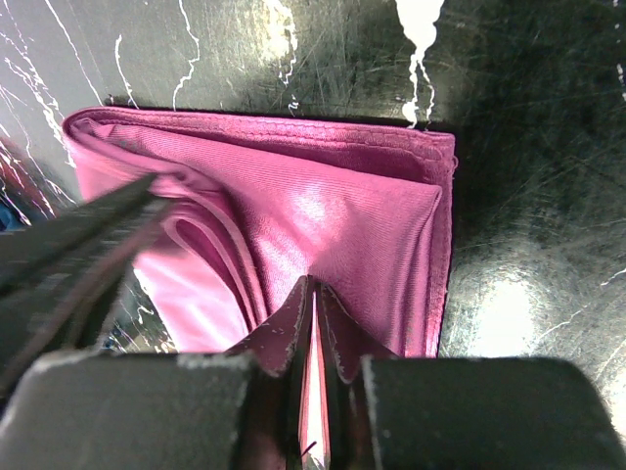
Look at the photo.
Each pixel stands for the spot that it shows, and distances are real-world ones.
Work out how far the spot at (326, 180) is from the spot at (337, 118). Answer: approx. 1.7 cm
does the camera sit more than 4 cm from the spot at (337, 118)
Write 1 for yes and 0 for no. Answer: 1
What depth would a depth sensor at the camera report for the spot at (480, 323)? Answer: approx. 12.0 cm
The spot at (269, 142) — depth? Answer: approx. 11.8 cm
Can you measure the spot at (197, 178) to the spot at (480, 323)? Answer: approx. 10.7 cm
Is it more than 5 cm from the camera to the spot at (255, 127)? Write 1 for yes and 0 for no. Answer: 1
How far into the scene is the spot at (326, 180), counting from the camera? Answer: approx. 10.9 cm
